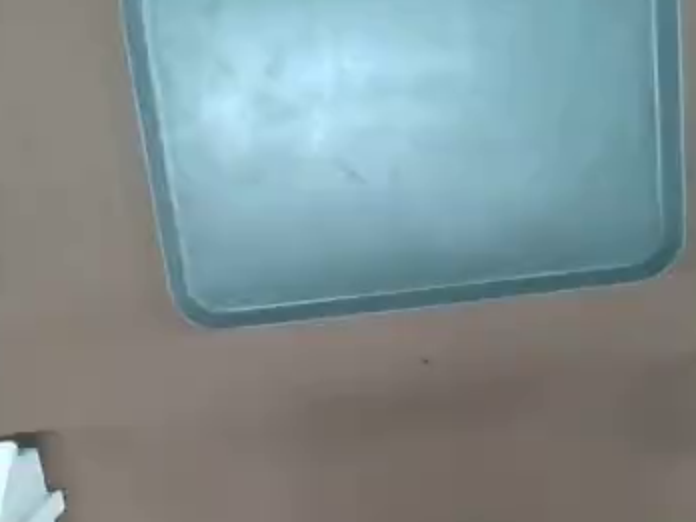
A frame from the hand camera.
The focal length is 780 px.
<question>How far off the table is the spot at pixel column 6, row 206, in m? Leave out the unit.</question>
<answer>0.000</answer>
